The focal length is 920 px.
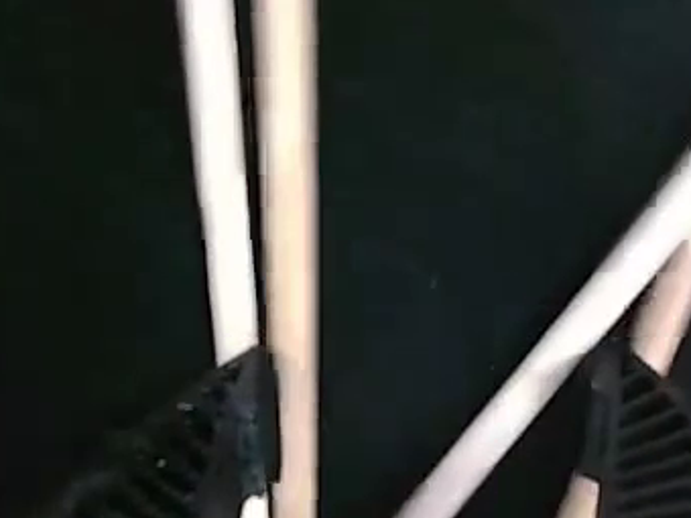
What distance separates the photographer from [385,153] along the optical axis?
0.371 feet

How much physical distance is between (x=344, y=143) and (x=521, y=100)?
2.2 centimetres

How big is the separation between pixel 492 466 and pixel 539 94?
5.3 cm

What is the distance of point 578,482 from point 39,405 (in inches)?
2.98

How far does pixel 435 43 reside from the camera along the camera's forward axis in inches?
4.26

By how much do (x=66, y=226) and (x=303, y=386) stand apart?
3.8 cm

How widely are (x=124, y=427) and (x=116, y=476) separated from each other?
1.00 inches

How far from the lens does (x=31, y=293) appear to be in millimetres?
118

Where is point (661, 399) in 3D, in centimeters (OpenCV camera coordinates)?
(3.7, 1.7, 10.9)

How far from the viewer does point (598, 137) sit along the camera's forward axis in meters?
0.113

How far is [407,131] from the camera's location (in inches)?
4.41

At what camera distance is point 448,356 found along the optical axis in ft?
0.408

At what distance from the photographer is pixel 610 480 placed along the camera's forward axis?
9.9 centimetres

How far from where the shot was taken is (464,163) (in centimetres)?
11.4

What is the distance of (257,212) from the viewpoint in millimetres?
116

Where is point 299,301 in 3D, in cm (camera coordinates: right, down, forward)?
(-0.6, 0.6, 12.1)

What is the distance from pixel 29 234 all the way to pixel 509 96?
0.061 metres

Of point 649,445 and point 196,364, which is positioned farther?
point 196,364

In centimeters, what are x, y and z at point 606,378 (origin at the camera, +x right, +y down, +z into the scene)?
(3.3, 1.5, 11.5)
